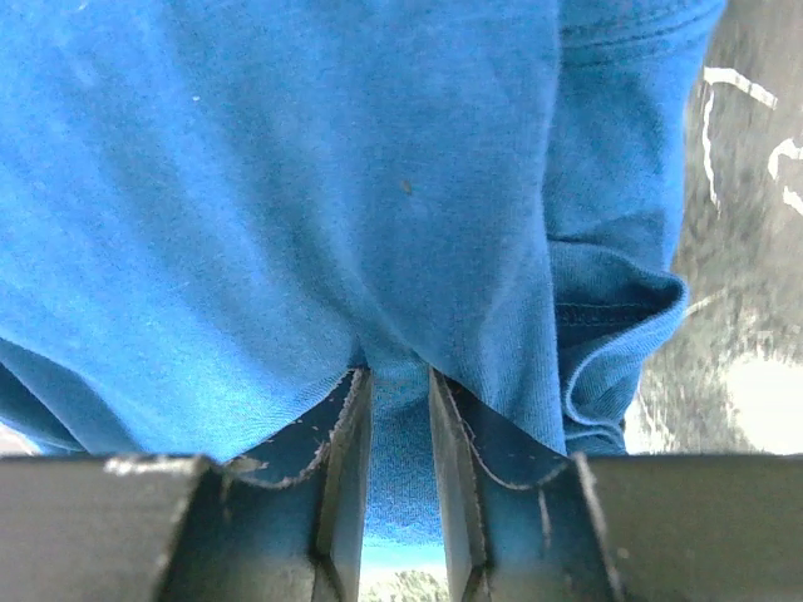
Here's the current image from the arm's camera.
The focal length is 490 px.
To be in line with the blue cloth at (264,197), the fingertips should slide three centimetres to the left.
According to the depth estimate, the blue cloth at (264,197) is twelve centimetres from the camera.
